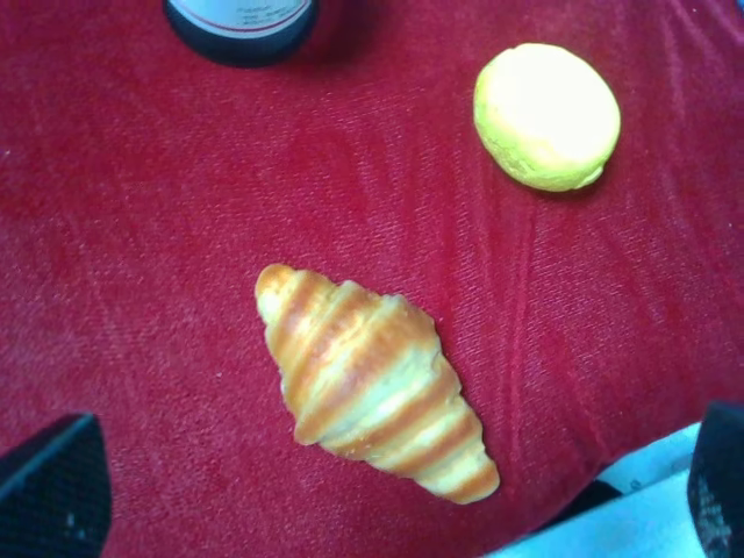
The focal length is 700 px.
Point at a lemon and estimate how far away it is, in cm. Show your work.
Pixel: (546, 113)
Endpoints: (490, 61), (601, 172)
Span in pixels = √((601 - 490)² + (172 - 61)²) = 157 px
Actual span ≈ 8.1 cm
Depth = focal length · actual span / span in pixels = 700 · 8.1 / 157 = 36.1 cm
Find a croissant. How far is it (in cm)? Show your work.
Pixel: (370, 388)
Endpoints: (349, 458), (408, 303)
Span in pixels = √((408 - 349)² + (458 - 303)²) = 166 px
Actual span ≈ 7.9 cm
Depth = focal length · actual span / span in pixels = 700 · 7.9 / 166 = 33.3 cm
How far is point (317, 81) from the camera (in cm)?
38.9
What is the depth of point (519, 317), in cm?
39.0
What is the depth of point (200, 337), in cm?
35.9
